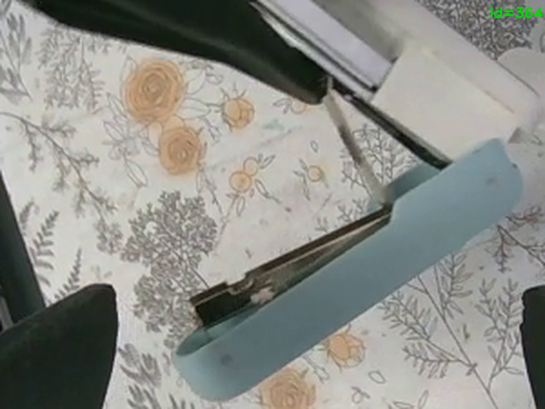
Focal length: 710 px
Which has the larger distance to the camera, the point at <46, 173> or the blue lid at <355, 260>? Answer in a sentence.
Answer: The farther one is the point at <46, 173>.
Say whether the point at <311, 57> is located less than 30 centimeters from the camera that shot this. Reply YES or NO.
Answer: YES
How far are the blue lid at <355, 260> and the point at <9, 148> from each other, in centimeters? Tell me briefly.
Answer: roughly 33.2 centimeters
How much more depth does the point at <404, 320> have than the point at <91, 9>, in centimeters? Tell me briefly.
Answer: About 16.3 centimeters further away.
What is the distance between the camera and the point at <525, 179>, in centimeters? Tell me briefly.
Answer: 33.1 centimeters from the camera.
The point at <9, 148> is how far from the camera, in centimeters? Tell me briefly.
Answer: Estimated at 45.2 centimeters.
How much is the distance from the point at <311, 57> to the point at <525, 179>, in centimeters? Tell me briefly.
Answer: Estimated: 18.7 centimeters.
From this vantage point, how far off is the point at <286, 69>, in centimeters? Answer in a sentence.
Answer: I'd say 17.9 centimeters.
